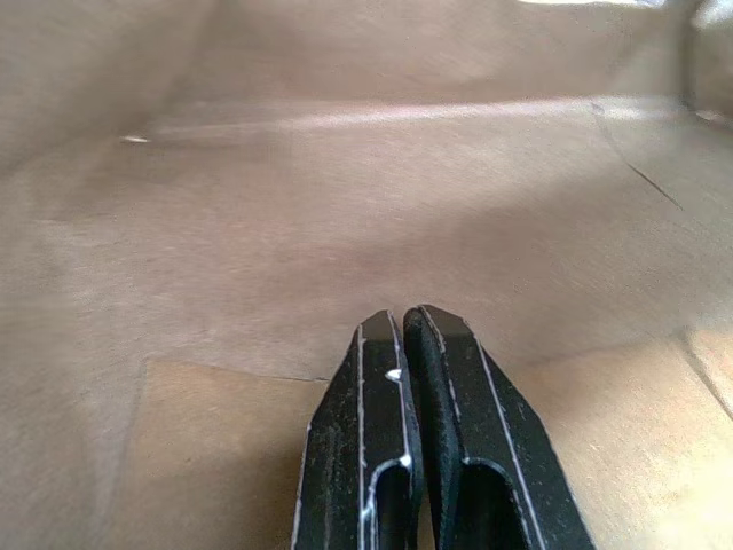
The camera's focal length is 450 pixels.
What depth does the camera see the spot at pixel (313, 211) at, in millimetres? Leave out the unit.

120

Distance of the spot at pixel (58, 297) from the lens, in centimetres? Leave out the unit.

9.8

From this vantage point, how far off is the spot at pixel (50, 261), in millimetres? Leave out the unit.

102

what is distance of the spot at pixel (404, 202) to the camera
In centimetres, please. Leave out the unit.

12.6

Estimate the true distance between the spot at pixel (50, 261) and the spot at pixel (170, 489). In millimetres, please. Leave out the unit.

59

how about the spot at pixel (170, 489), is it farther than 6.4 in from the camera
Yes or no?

no

